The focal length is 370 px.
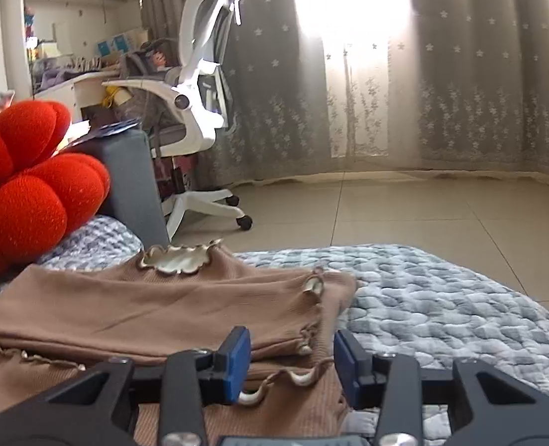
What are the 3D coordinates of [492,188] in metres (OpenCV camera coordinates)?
(1.093, -0.190, 1.636)

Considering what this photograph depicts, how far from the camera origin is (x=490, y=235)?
1.208 m

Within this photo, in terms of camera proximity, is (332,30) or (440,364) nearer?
(440,364)

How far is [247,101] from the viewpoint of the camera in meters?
1.911

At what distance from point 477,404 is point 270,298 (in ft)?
0.731

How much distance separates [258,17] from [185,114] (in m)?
0.889

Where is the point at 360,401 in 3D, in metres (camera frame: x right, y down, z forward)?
(0.022, 0.046, 0.086)

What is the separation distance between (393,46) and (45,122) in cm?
164.1

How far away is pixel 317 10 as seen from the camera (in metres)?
1.657

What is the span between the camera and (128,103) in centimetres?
130.8

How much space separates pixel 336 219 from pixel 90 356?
1.359 m

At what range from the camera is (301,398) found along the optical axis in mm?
188

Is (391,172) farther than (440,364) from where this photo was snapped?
Yes

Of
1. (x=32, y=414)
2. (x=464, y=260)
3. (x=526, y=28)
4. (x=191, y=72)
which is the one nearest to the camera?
(x=32, y=414)

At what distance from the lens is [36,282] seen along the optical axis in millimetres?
342

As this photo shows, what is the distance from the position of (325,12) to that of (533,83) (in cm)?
116.4

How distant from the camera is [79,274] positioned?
0.350 m

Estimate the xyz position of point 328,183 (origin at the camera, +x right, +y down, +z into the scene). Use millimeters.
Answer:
(288, -215, 1979)

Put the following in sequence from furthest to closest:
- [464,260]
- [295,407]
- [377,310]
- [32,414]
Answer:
[464,260] → [377,310] → [295,407] → [32,414]

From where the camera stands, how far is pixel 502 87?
1563 mm

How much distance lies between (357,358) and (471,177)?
2020 mm

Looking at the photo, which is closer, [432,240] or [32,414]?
[32,414]

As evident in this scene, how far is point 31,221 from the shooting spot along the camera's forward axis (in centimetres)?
45.2
